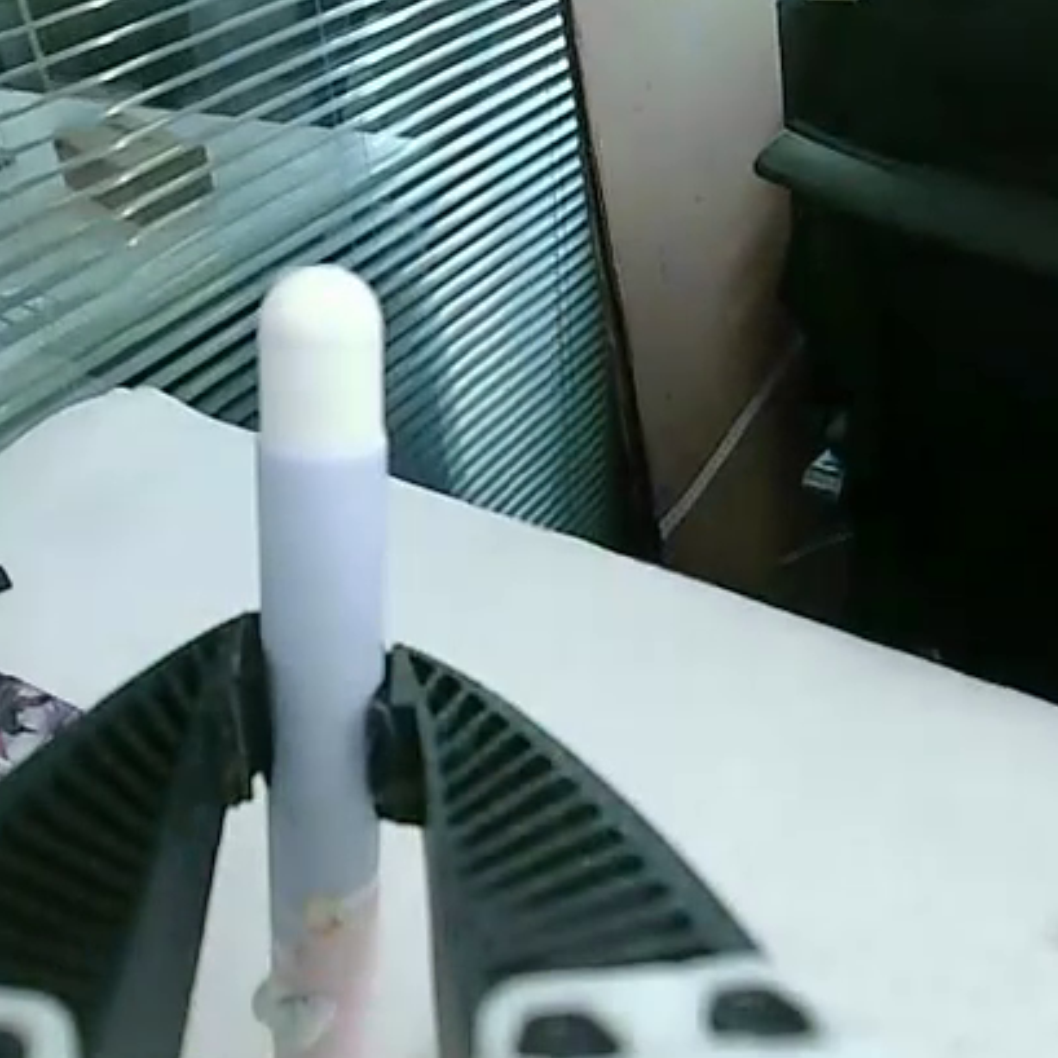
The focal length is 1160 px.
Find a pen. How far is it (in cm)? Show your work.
Pixel: (316, 529)
Endpoints: (271, 678), (382, 679)
Size in pixels = √((382 − 271)² + (679 − 678)²) = 111 px
Actual size ≈ 1.3 cm
Distance = focal length × actual size ÷ size in pixels = 1160 × 1.3 ÷ 111 = 13.6 cm
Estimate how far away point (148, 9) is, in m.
0.830
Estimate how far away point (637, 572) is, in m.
0.561
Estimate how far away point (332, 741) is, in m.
0.132
